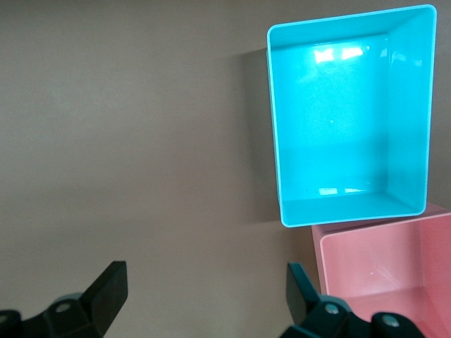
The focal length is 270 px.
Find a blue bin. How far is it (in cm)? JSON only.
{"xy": [351, 75], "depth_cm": 50.0}
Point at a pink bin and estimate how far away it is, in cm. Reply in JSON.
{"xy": [389, 265], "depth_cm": 57.7}
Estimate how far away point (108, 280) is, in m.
0.13
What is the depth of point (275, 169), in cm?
54.0
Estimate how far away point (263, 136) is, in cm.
52.7
